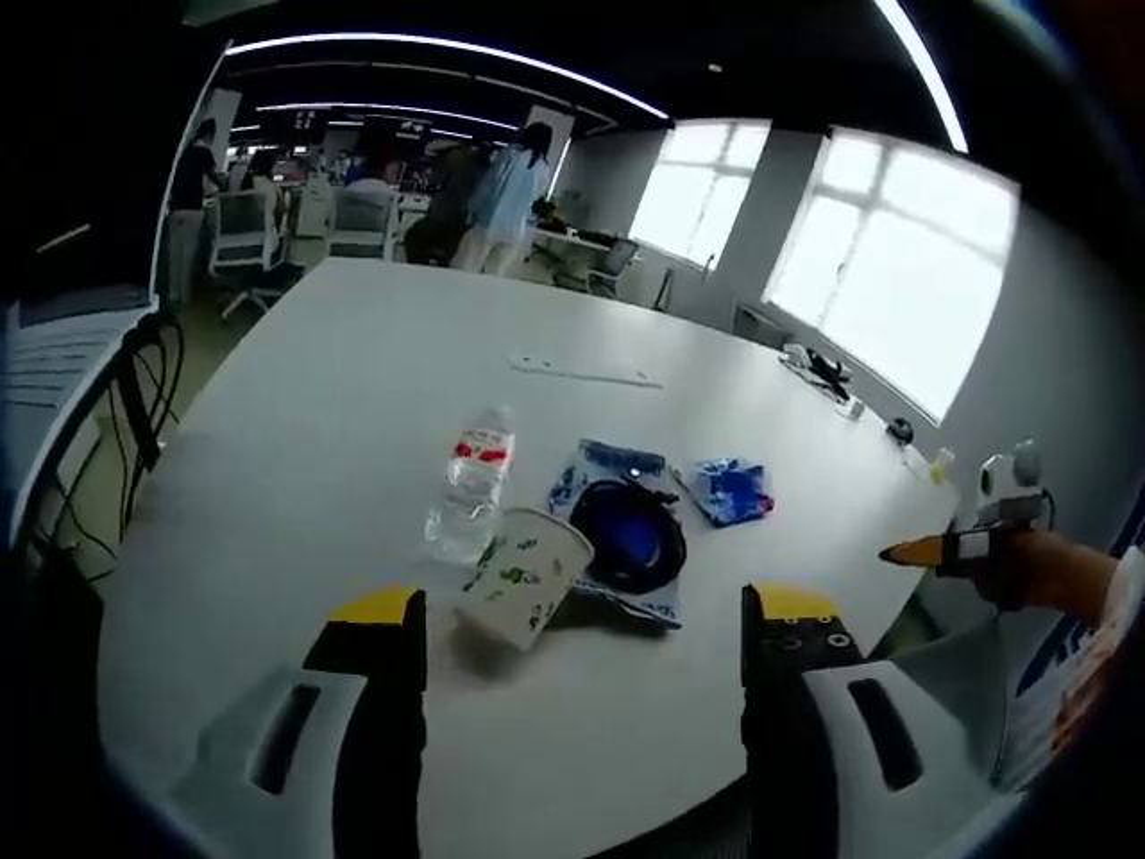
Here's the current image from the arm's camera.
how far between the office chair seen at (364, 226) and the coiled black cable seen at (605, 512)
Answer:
Straight line: 2.576 m.
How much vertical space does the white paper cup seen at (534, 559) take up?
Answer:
Its top is 0.077 m up.
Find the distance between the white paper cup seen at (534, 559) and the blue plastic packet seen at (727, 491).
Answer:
Estimated: 0.320 m.
